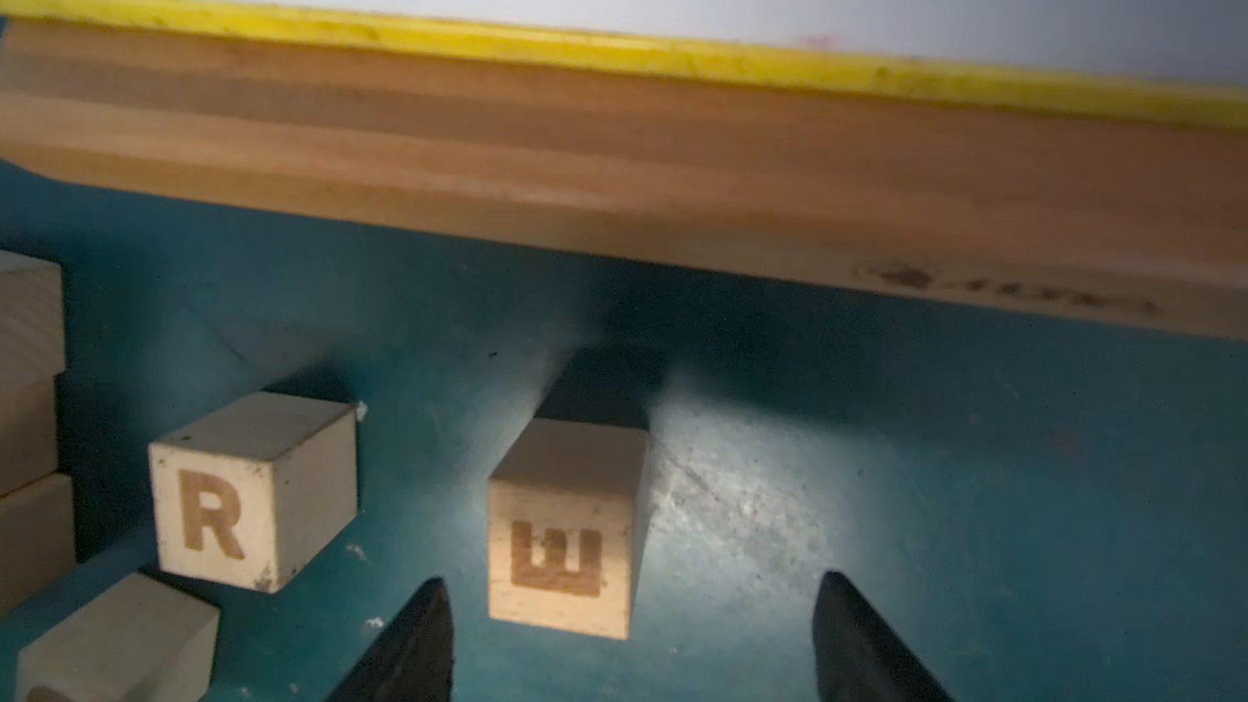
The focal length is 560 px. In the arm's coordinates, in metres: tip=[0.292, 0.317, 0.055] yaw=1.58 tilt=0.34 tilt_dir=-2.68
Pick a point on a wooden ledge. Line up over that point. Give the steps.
Wooden ledge: at (598, 176)
Going straight down, the gripper lands at: (630, 574)
Offset right in the picture ≈ 0.000 m
Offset up in the picture ≈ 0.069 m
Picture right, in the arm's axes = (cos(yaw), sin(yaw)) = (cos(1.58), sin(1.58)) = (-0.009, 1.000)
Picture up, in the arm's axes = (-sin(yaw), cos(yaw)) = (-1.000, -0.009)
Move = offset right × picture right + offset up × picture up = 0.000 × (-0.009, 1.000) + 0.069 × (-1.000, -0.009) = (-0.069, -0.001) m
Target = tip + move = (0.292, 0.317) + (-0.069, -0.001) = (0.223, 0.316) m
Distance to move = √((-0.069)² + (-0.001)²) = 0.069 m
Lined up before moving (within 0.02 m)? 0.069 ≥ 0.02, so no
